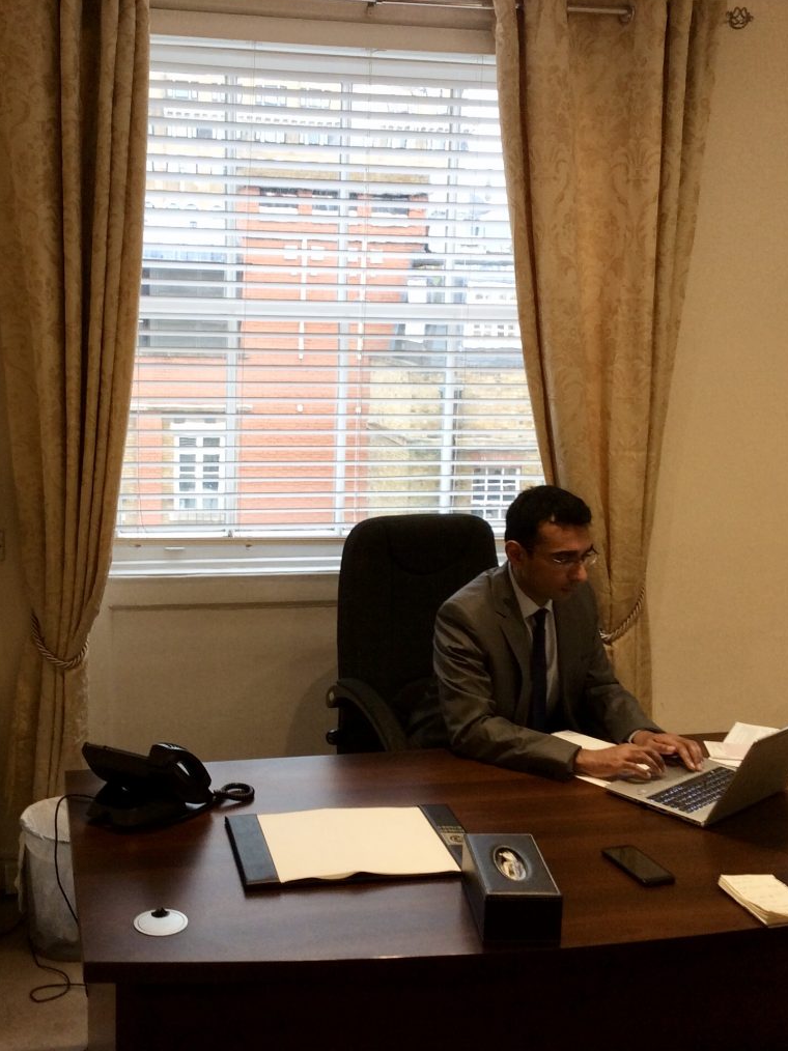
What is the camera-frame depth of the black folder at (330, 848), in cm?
195.4
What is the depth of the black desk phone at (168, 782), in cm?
203.5
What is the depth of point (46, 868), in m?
2.86
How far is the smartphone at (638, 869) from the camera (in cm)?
197.2
